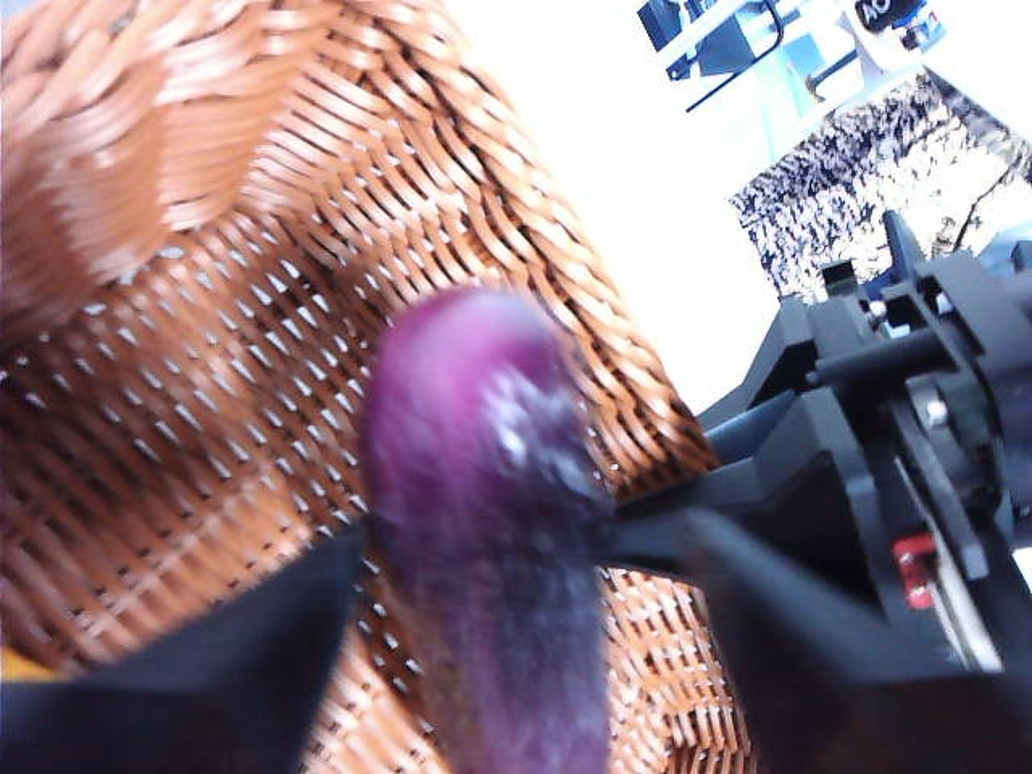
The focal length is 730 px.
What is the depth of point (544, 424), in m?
0.128
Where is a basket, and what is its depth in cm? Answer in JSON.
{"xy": [212, 389], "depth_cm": 21.7}
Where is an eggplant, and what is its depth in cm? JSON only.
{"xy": [486, 599], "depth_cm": 12.5}
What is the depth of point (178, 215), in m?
0.205
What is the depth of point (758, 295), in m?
0.771
